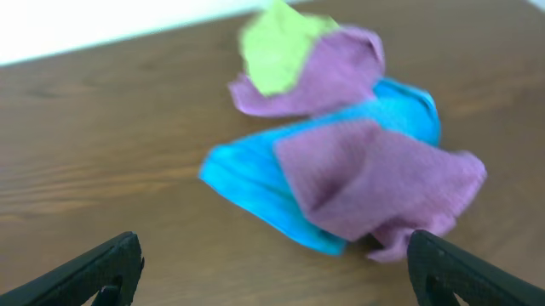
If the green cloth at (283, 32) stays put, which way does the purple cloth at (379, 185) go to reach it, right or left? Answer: left
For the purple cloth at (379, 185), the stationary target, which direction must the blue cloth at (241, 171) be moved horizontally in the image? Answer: right
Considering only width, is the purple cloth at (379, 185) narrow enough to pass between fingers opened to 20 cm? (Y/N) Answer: Y
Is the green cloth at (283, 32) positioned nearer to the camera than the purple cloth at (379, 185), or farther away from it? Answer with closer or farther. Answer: farther
